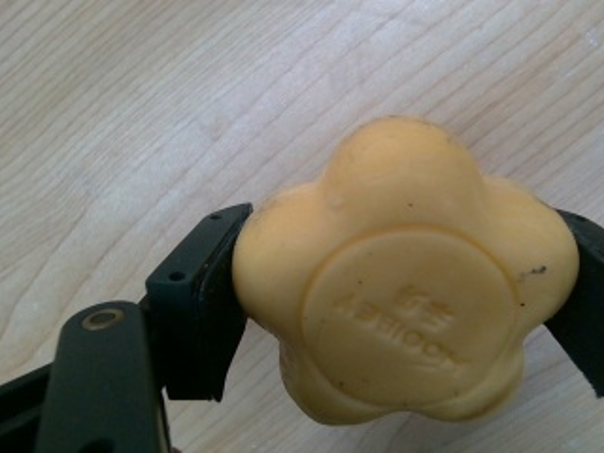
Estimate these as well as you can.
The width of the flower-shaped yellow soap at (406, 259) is 5.1 centimeters.
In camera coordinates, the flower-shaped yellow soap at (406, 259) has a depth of 5.7 centimeters.
